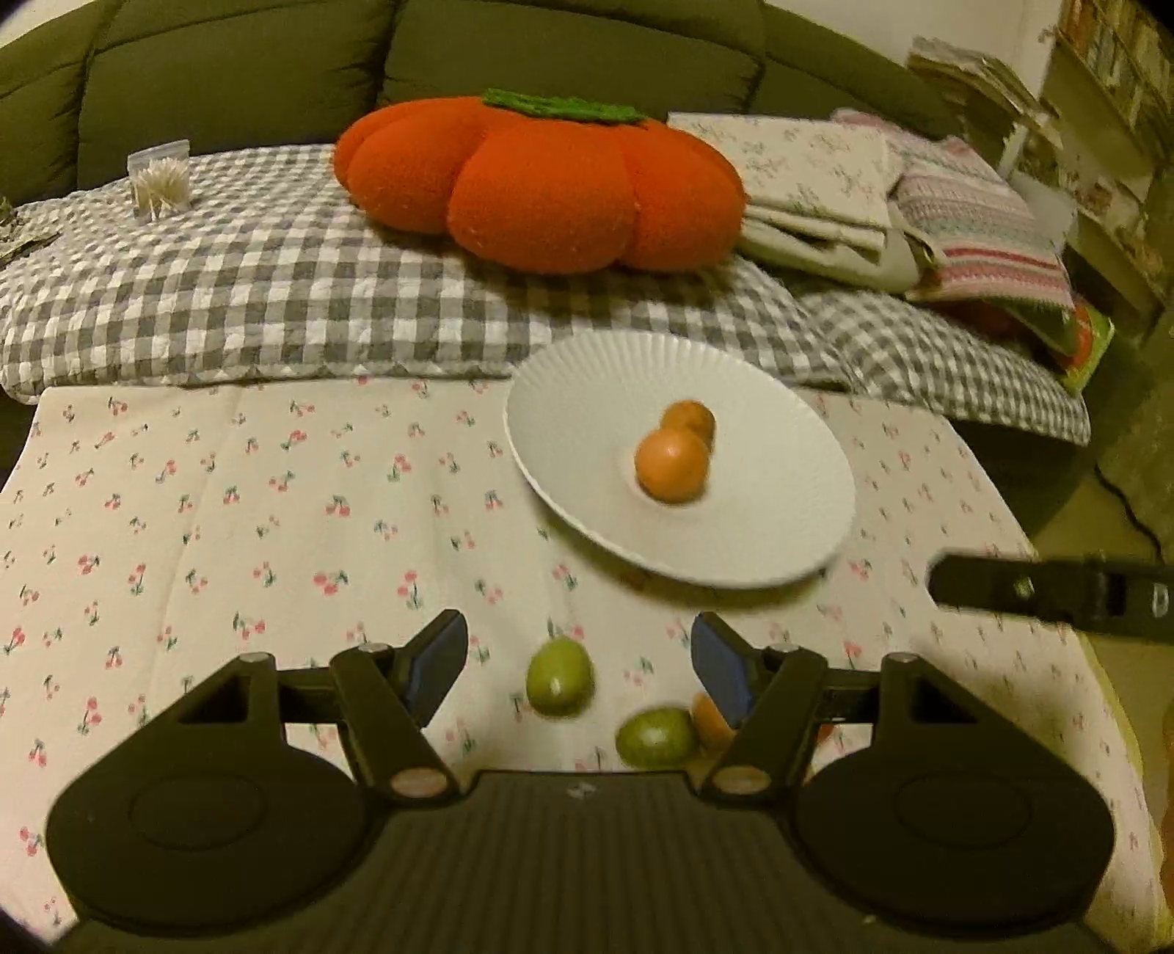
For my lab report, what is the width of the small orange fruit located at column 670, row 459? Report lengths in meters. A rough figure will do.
0.04 m.
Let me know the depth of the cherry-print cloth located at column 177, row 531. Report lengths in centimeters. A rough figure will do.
24 cm.
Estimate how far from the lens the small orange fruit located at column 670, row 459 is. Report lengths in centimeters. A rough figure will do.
30 cm.
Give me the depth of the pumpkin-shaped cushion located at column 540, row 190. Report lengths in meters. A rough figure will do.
0.31 m.
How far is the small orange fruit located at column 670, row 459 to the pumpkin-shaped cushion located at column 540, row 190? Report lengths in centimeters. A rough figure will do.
19 cm.
